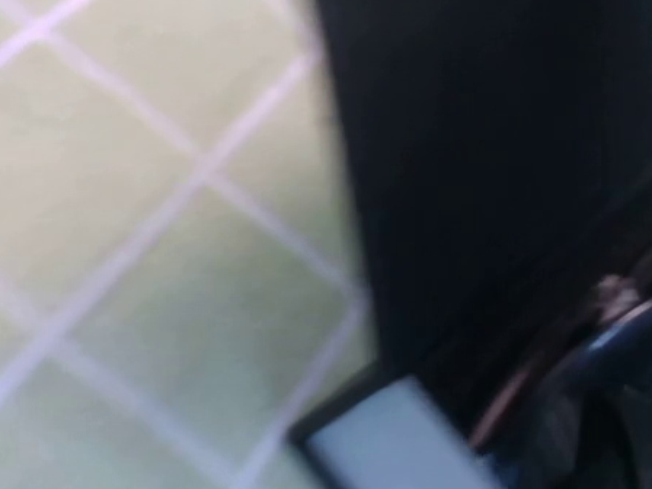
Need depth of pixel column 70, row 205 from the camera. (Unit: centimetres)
~15.2 cm
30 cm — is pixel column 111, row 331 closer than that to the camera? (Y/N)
Y
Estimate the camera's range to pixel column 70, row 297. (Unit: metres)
~0.145 m
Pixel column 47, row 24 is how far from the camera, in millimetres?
~167 mm
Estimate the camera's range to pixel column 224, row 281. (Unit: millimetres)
~160 mm
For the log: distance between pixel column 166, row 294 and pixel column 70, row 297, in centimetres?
~1.7 cm
